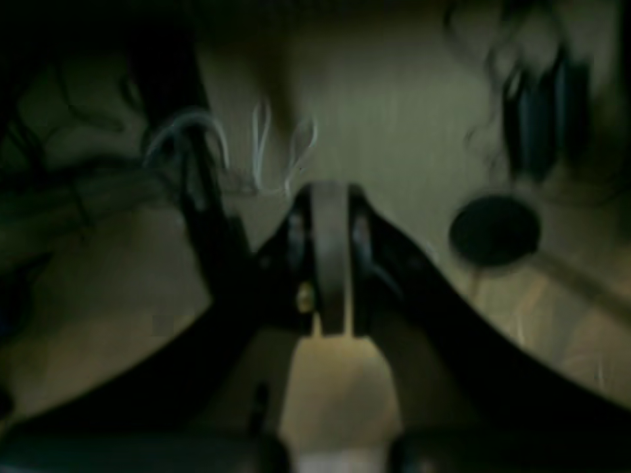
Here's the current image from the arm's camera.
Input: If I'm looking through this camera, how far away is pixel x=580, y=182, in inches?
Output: In this image, the depth of pixel x=580, y=182 is roughly 12.2 in.
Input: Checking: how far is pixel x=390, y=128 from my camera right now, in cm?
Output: The camera is separated from pixel x=390, y=128 by 31.5 cm.
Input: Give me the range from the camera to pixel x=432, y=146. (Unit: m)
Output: Seen from the camera, pixel x=432, y=146 lies at a depth of 0.319 m.
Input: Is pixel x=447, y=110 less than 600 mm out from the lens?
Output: yes
